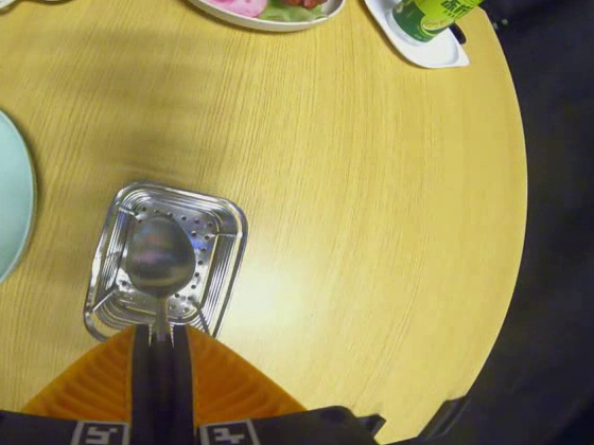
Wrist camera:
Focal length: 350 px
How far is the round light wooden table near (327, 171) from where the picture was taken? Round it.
30 cm.
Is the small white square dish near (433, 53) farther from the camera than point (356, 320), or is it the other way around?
The small white square dish near (433, 53).
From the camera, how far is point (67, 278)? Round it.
23 cm.
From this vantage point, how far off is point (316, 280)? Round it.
28 cm.
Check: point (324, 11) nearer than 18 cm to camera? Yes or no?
No.
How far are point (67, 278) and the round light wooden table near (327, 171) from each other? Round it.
24 cm.
